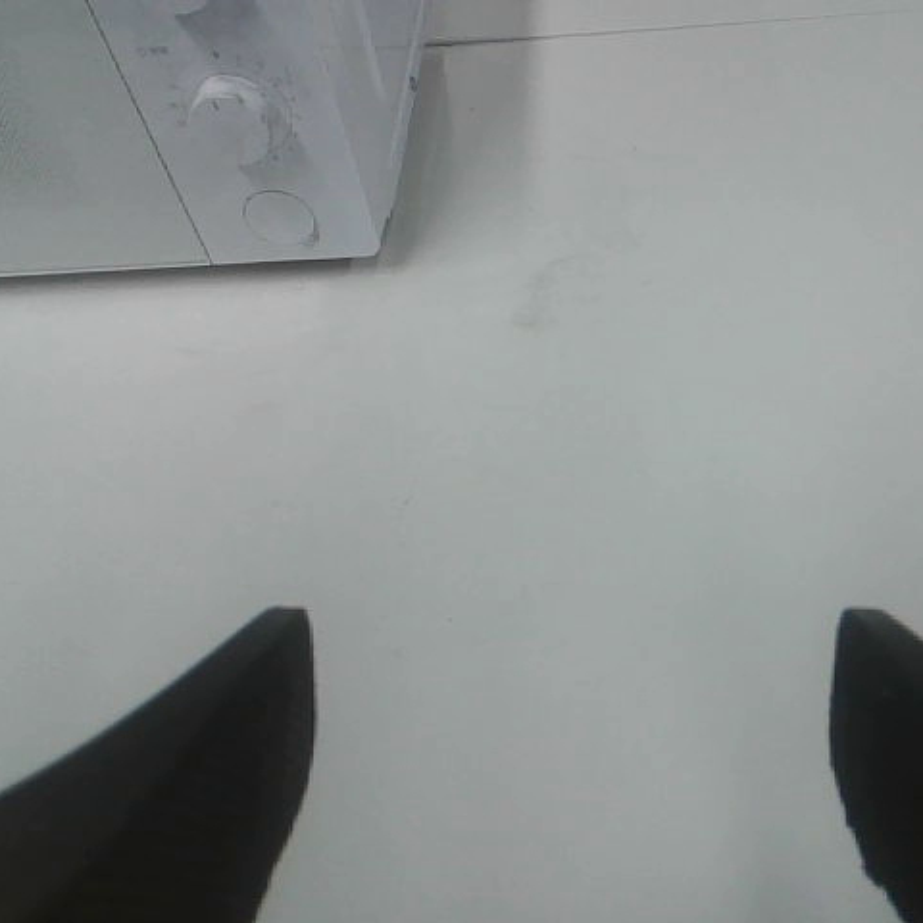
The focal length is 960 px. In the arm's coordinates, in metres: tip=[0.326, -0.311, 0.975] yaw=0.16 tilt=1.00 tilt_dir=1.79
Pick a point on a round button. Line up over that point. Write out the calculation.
Round button: at (277, 216)
Going straight down, the gripper lands: below the picture
Offset right in the picture ≈ -0.164 m
Offset up in the picture ≈ 0.337 m
Picture right, in the arm's axes = (cos(yaw), sin(yaw)) = (cos(0.16), sin(0.16)) = (0.987, 0.159)
Picture up, in the arm's axes = (-sin(yaw), cos(yaw)) = (-0.159, 0.987)
Move = offset right × picture right + offset up × picture up = -0.164 × (0.987, 0.159) + 0.337 × (-0.159, 0.987) = (-0.215, 0.307) m
New position = tip + move = (0.326, -0.311) + (-0.215, 0.307) = (0.111, -0.004) m
Length of the move = √((-0.215)² + 0.307²) = 0.375 m
Lined up before the move (within 0.02 m)? 0.375 ≥ 0.02, so no
